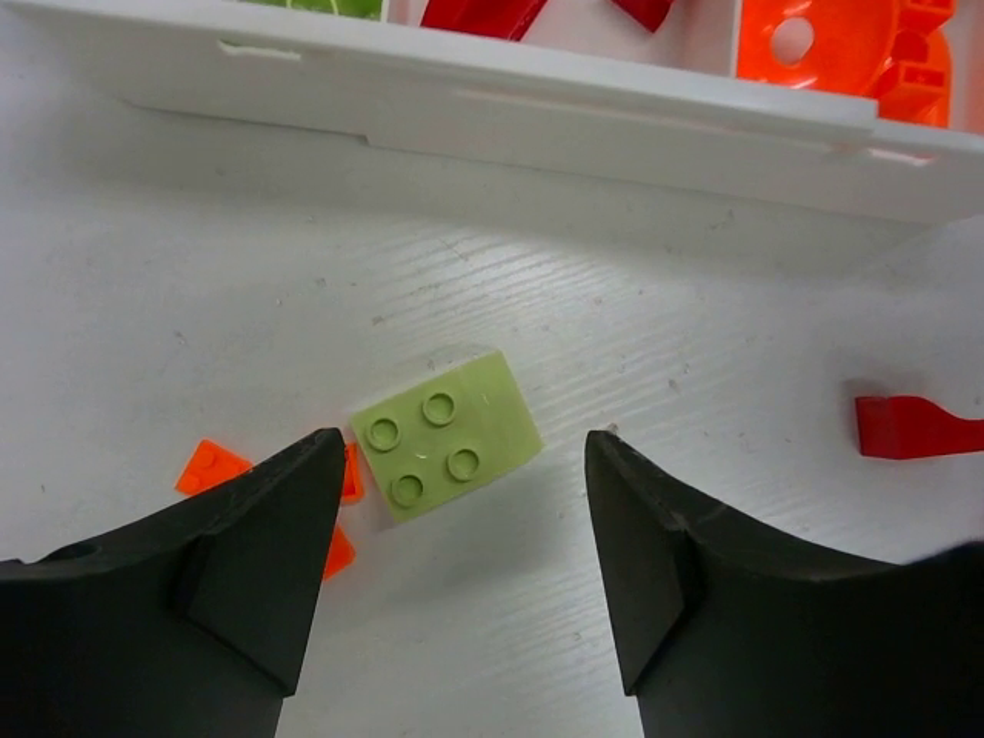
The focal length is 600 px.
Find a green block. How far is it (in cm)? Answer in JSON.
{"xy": [455, 431], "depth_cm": 16.1}
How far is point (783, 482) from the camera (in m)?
0.189
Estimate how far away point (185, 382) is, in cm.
17.4
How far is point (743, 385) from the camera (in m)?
0.189
